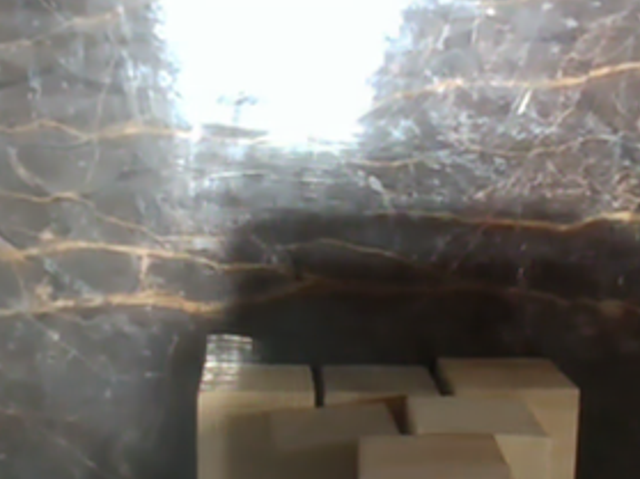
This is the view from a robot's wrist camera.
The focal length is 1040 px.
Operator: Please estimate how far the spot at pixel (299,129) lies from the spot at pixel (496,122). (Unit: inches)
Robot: 2.1 in.
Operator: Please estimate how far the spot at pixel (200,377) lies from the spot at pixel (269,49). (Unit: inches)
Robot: 3.6 in.
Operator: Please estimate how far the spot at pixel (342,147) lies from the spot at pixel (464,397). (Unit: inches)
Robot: 2.9 in.
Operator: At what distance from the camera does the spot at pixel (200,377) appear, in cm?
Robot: 28.7 cm.
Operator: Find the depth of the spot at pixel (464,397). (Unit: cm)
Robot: 25.6 cm.
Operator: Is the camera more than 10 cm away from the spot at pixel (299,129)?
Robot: Yes.
